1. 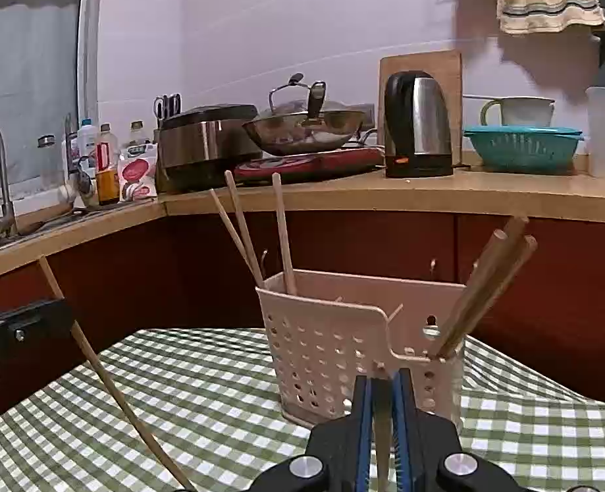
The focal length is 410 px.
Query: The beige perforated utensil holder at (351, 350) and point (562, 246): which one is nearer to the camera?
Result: the beige perforated utensil holder at (351, 350)
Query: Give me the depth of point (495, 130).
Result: about 78.7 centimeters
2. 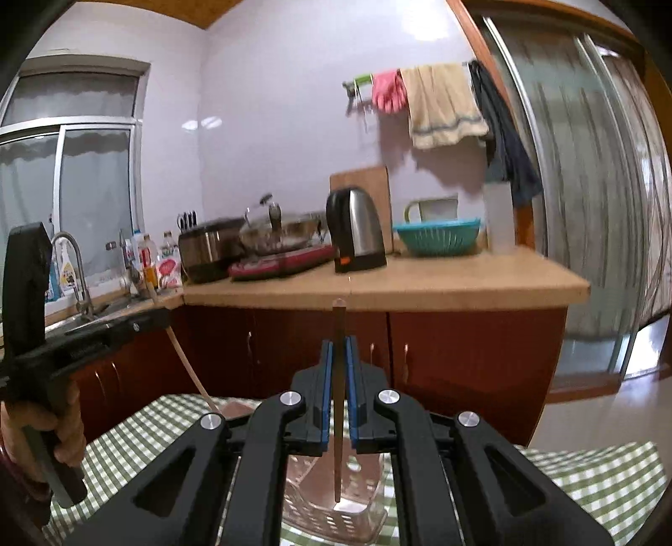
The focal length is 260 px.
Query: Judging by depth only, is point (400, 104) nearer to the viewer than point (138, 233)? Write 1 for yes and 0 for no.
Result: 1
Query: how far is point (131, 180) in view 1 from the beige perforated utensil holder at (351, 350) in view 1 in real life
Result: about 111.7 centimeters
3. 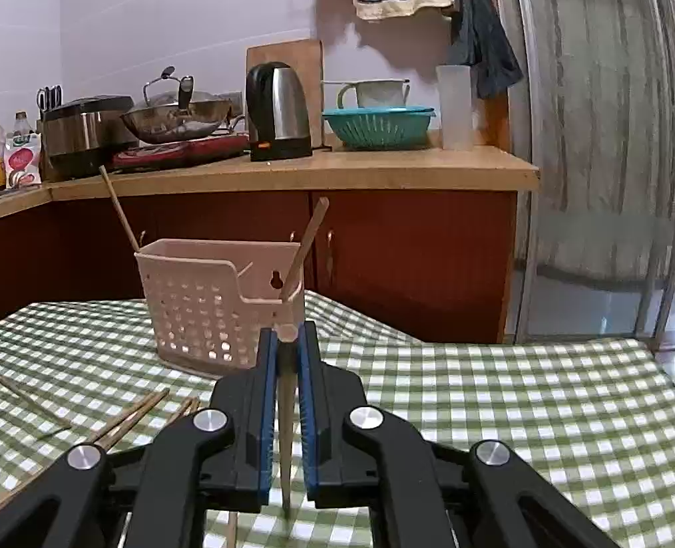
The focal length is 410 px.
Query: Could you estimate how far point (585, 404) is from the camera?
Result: about 35.4 centimeters
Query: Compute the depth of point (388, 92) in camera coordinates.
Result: about 98.2 centimeters
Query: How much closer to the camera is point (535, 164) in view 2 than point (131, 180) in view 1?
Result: 45.7 centimeters
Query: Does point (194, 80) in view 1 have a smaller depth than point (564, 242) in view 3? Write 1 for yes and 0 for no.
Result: 0
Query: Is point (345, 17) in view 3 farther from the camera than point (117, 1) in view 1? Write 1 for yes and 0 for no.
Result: 0
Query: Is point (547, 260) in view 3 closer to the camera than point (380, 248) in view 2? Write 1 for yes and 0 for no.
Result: 0
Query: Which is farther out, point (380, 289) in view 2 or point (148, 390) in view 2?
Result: point (148, 390) in view 2
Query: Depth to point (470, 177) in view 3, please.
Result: about 64.0 centimeters
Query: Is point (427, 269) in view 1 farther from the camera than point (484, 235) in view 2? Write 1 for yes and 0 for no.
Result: 0
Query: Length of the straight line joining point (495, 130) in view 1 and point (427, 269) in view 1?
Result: about 38.1 centimeters
